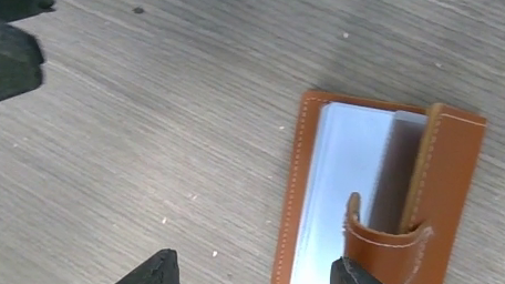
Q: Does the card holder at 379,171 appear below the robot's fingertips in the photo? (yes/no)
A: no
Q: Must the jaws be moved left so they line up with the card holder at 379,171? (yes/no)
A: no
